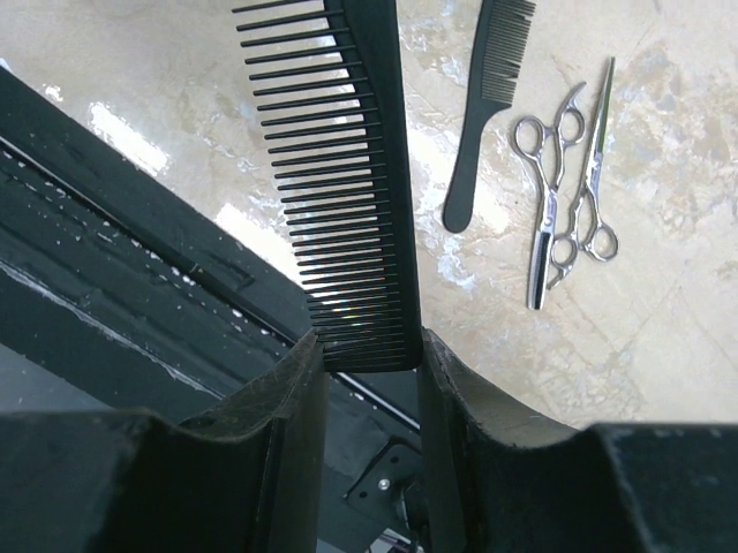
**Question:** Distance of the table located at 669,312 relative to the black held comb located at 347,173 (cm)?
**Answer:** 37 centimeters

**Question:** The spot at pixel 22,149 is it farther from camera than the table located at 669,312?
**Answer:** no

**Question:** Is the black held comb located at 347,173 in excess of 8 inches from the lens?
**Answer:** no

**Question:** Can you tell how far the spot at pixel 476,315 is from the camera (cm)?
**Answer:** 36 centimeters

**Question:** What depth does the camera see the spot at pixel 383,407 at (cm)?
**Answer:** 36 centimeters

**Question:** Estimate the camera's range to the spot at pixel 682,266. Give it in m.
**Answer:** 0.37 meters

